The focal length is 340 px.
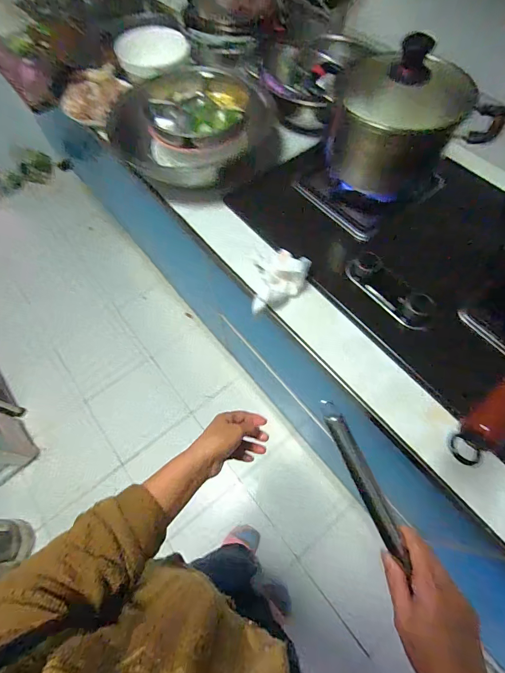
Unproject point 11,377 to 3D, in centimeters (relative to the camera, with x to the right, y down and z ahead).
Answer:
(-99.0, 17.0, 141.0)

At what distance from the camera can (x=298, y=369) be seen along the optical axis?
1.01 metres

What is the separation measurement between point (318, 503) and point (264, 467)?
0.21 meters

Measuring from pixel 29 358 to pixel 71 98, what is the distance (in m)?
1.02

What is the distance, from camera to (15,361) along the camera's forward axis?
1.43 meters

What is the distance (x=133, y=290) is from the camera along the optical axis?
1.56m

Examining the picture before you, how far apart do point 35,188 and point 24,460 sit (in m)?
1.56

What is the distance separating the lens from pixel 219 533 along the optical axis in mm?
1148

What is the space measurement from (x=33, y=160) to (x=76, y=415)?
154.6cm

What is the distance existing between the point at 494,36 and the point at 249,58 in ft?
1.69

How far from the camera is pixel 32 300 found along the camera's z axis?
63.00 inches

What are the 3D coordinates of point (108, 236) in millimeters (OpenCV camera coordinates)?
(-725, -502, 1724)

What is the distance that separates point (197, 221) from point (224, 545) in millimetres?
990

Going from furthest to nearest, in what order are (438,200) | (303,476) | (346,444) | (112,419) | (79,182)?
(79,182) → (112,419) → (303,476) → (438,200) → (346,444)

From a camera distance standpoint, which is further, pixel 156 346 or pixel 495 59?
pixel 156 346

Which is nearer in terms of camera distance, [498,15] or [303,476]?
[498,15]

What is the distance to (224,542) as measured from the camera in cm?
113.4

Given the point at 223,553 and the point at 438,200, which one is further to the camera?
the point at 223,553

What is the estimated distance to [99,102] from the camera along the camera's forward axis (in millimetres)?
838

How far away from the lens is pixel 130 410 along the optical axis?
1.40 m

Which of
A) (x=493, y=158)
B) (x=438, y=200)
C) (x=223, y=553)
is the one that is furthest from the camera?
(x=223, y=553)

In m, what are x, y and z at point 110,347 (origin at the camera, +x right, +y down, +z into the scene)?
(-0.610, 0.047, 1.477)

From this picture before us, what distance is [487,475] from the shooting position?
0.48 m
